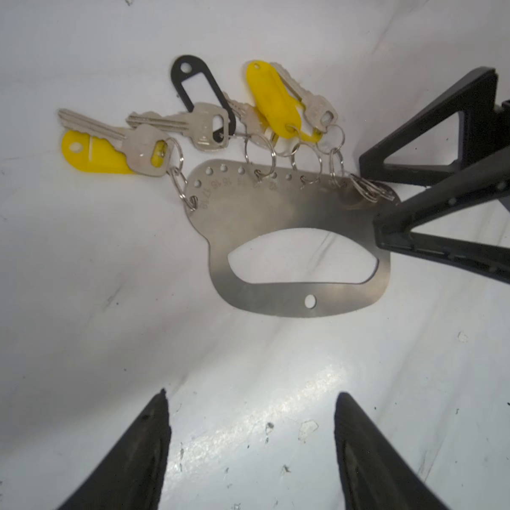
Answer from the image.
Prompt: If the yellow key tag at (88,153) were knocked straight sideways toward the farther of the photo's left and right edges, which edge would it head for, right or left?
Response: right

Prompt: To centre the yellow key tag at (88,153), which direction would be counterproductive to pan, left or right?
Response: right

